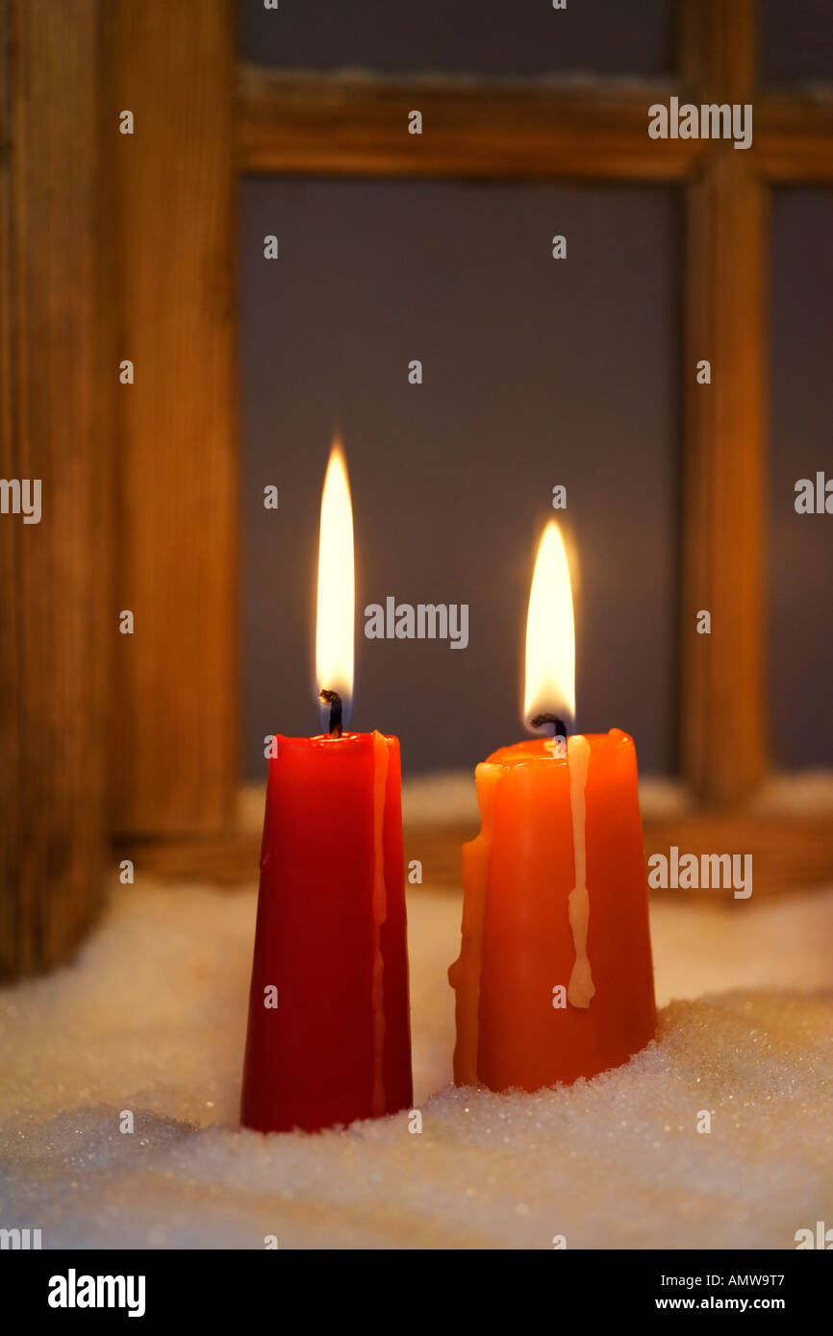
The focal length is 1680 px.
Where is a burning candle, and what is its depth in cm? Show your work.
Position in the image: (332, 894)
Opposite edges: (315, 1129), (337, 445)
Span in pixels = √((337 − 315)² + (1129 − 445)²) = 684 px
Physical span ≈ 16.5 cm
Depth = focal length × physical span / span in pixels = 1680 × 16.5 / 684 = 40.5 cm
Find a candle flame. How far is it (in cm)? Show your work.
Position in the image: (335, 581)
Opposite edges: (337, 440), (345, 709)
Span in pixels = √((345 − 337)² + (709 − 440)²) = 269 px
Physical span ≈ 6.8 cm
Depth = focal length × physical span / span in pixels = 1680 × 6.8 / 269 = 42.5 cm
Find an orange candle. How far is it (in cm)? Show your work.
Position in the image: (554, 883)
Opposite edges: (545, 1083), (554, 523)
Span in pixels = √((554 − 545)² + (1083 − 523)²) = 560 px
Physical span ≈ 13.7 cm
Depth = focal length × physical span / span in pixels = 1680 × 13.7 / 560 = 41.1 cm
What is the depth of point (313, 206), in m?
0.588
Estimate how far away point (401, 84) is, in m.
0.580
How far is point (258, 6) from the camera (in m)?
0.581
